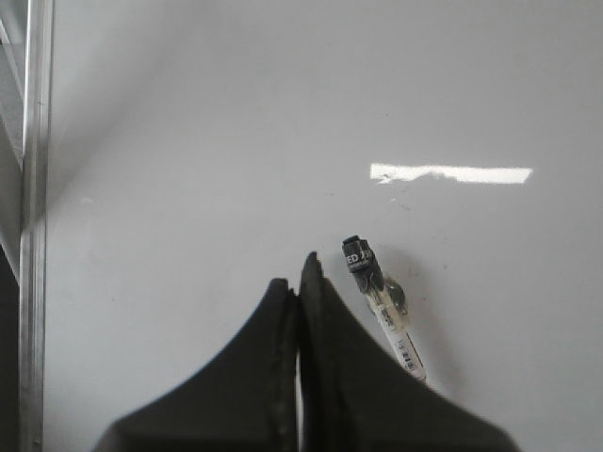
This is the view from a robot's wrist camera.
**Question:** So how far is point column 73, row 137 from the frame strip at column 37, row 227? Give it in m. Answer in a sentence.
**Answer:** The distance from point column 73, row 137 to the frame strip at column 37, row 227 is 0.079 m.

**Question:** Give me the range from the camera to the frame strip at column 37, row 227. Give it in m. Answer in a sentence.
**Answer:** Seen from the camera, the frame strip at column 37, row 227 lies at a depth of 0.384 m.

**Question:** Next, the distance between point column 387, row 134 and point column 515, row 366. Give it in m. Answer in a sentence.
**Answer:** Measured in 3D, the distance from point column 387, row 134 to point column 515, row 366 is 0.204 m.

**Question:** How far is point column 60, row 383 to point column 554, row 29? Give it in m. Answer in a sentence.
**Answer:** Measured in 3D, the distance from point column 60, row 383 to point column 554, row 29 is 0.485 m.

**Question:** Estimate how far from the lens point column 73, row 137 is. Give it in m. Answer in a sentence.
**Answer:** From the lens, point column 73, row 137 is about 0.386 m away.

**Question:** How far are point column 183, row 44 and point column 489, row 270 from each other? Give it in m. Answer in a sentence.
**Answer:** distance from point column 183, row 44 to point column 489, row 270 is roughly 0.304 m

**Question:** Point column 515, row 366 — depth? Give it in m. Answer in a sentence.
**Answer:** Looking through the camera, point column 515, row 366 is about 0.356 m away.

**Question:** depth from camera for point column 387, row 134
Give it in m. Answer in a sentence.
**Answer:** From the viewpoint of this photo, point column 387, row 134 is 0.368 m away.

